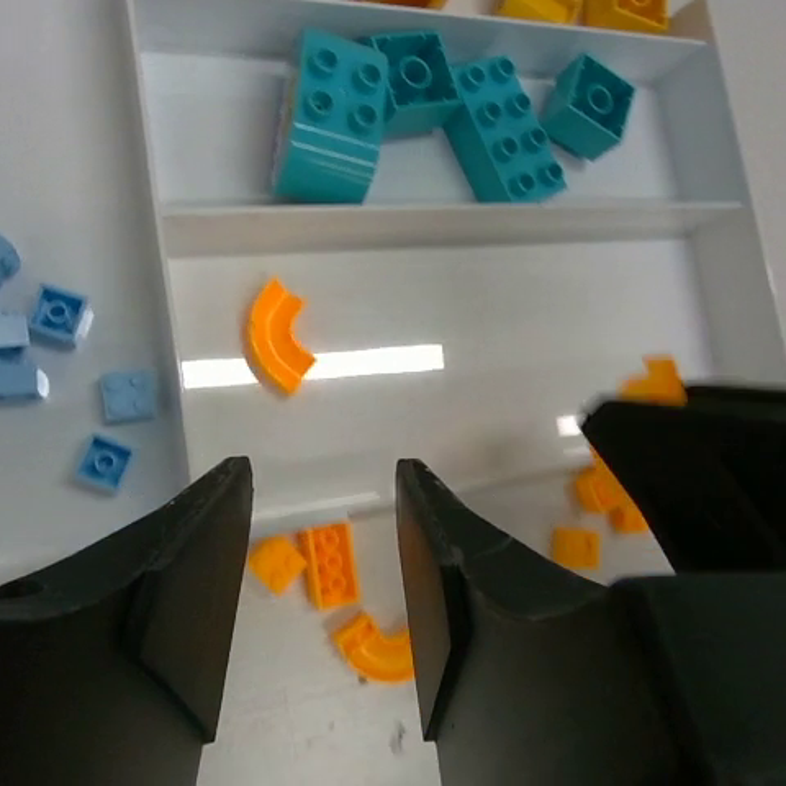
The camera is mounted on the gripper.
(1) in the photo, does the curved orange lego at 279,356 have to go down or up to get to the small orange brick at 275,560?
Solution: Down.
(2) The small square at 103,462 is the target. Which way does the curved orange lego at 279,356 have to move in the image to reach it, right or left?
Solution: Left.
(3) Quick one: in the image, is the small square at 103,462 right of the small orange brick at 275,560 or left of it?
Solution: Left.
(4) Would the fingertips end up beyond the small square at 103,462 if the gripper moved forward exactly 2 cm? Return a boolean.
Solution: False
